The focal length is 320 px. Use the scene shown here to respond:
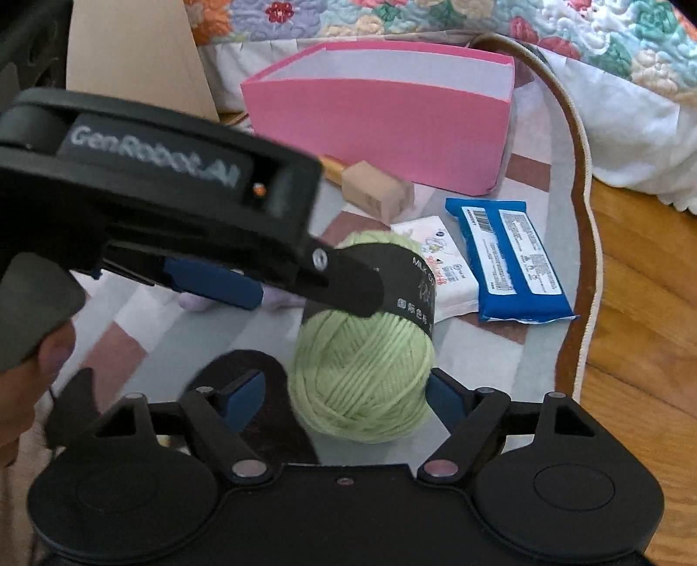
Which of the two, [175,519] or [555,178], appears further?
[555,178]

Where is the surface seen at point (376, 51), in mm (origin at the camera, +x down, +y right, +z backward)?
(-350, 42, -362)

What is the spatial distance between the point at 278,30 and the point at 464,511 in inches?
23.38

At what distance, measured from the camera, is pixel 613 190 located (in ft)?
1.03

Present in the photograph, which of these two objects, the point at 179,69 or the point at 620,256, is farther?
the point at 179,69

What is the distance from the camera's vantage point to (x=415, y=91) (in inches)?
9.21

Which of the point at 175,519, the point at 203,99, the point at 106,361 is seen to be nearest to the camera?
the point at 175,519

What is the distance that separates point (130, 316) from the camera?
25.9 centimetres

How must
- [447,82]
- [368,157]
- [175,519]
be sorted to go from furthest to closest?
[447,82] → [368,157] → [175,519]

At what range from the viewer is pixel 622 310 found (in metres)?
0.22

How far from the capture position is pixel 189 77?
372 mm

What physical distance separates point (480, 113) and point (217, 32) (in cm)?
45.5

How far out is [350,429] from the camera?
13.6cm

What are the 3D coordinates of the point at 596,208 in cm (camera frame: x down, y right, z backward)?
(-10.8, 29.7, -29.4)

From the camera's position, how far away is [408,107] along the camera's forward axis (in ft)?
0.82

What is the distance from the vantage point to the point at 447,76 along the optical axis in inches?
14.19

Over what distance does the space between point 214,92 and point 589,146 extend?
0.60 m

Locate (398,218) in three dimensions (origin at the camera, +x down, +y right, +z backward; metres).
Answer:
(-0.073, 0.047, -0.287)

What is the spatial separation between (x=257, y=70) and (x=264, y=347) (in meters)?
0.47

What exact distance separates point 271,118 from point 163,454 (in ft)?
1.11

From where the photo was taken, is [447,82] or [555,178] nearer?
[555,178]

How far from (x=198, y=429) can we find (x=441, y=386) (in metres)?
0.09

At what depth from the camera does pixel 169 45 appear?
309mm
